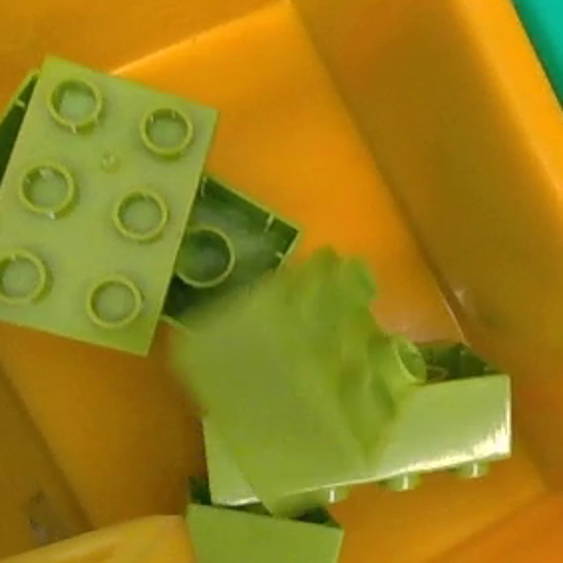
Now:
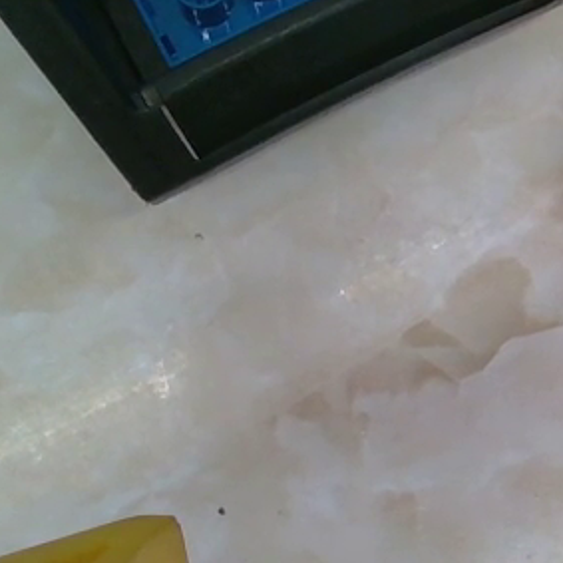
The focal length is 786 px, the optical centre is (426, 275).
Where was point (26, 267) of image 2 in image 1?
out of view
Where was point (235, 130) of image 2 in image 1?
out of view
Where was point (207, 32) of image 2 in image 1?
out of view
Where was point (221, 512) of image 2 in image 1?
out of view
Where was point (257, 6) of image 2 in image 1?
out of view
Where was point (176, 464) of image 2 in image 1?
out of view
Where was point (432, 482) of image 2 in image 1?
out of view
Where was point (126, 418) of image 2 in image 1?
out of view
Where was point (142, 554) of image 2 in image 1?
on the gripper
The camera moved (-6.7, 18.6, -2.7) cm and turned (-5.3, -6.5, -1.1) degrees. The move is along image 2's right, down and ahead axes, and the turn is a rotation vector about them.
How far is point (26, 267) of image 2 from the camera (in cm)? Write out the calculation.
Match in image 1: out of view, so can't triangulate
Depth by eye ≈ 20.1 cm
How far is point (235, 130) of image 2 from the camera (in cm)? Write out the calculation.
Match in image 1: out of view, so can't triangulate
Depth by eye ≈ 17.6 cm
